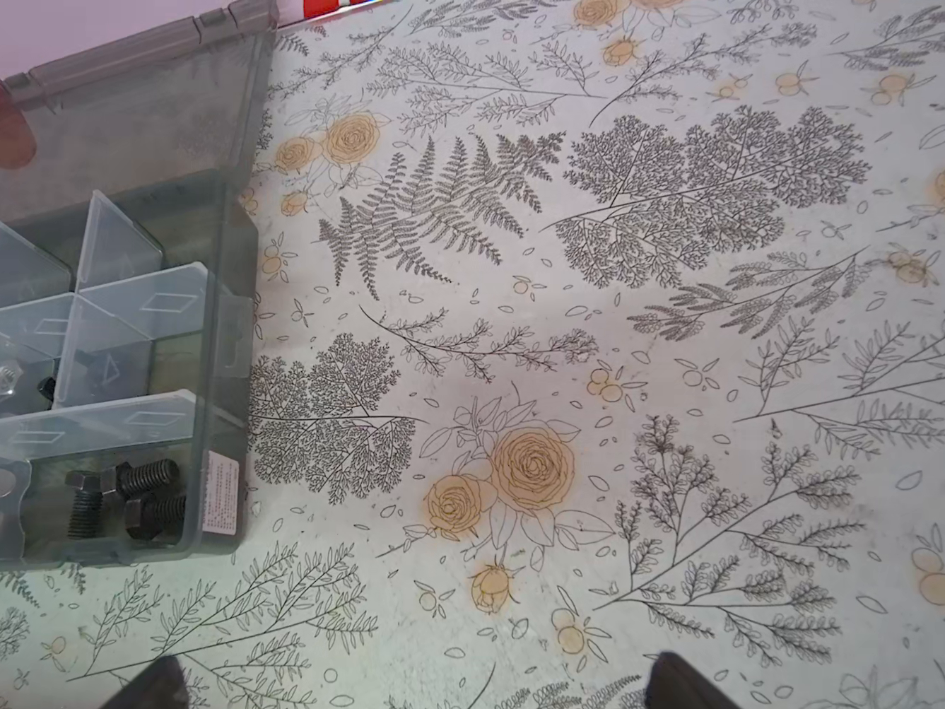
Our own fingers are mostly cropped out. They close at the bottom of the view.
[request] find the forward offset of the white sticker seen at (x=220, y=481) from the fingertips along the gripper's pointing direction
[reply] 5.2 inches or so.
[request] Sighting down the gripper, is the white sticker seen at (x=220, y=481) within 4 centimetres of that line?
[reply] no
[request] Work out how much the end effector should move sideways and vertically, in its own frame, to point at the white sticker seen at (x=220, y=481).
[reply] You'd move 3.7 inches to the left and 1.8 inches down.
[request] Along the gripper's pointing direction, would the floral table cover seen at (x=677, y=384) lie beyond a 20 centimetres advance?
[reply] no
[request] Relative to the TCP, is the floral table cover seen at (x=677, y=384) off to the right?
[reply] yes
